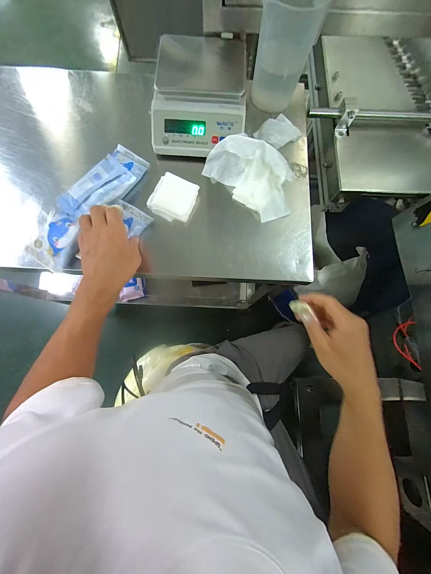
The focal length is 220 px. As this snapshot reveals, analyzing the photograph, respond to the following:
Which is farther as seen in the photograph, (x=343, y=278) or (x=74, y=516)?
(x=343, y=278)

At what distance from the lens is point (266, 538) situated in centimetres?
17.0

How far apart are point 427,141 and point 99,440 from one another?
846 millimetres

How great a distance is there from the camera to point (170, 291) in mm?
1013

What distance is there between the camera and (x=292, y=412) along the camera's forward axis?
108.0cm

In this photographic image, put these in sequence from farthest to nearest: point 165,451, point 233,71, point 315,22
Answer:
point 233,71, point 315,22, point 165,451

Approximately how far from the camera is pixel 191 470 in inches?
7.28

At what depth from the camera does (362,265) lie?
73.9 centimetres

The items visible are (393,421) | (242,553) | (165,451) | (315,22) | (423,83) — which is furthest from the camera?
(393,421)

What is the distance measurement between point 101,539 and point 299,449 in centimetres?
115.2

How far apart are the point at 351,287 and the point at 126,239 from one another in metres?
0.745

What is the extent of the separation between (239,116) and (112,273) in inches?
15.48

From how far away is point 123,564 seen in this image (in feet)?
0.418

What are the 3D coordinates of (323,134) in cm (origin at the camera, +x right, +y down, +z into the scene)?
(27.3, -38.7, 56.3)

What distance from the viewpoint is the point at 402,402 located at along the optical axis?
106.0 centimetres

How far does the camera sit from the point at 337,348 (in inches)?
12.40

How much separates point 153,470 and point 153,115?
55.4 cm

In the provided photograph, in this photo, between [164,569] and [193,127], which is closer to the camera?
[164,569]

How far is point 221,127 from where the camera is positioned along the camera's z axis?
1.471 ft

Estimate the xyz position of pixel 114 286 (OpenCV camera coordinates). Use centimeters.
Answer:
(-15.6, 0.0, 34.6)

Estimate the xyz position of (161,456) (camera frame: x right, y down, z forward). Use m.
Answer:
(-0.044, 0.140, 0.184)

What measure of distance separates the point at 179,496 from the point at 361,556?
0.298m

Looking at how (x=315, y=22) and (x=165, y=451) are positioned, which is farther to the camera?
(x=315, y=22)
